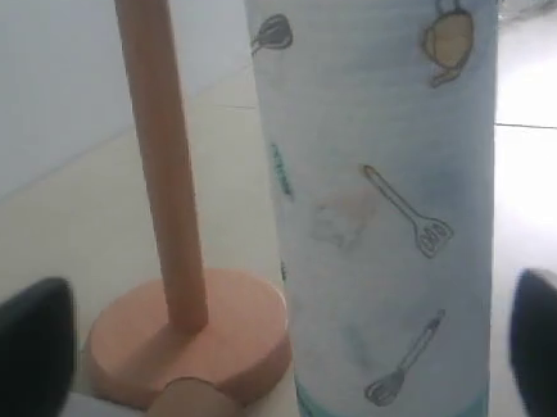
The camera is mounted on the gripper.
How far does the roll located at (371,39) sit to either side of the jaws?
0.020 m right
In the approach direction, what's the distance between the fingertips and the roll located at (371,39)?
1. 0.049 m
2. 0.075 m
2.
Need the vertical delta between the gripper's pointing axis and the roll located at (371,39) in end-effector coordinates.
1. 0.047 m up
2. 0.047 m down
1.
